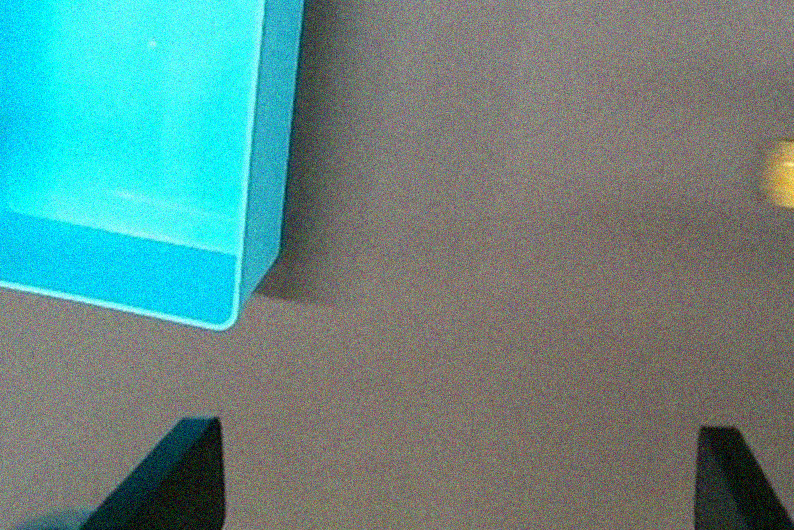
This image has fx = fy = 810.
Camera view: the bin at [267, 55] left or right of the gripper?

Left

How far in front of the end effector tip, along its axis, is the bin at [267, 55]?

Around 355 mm

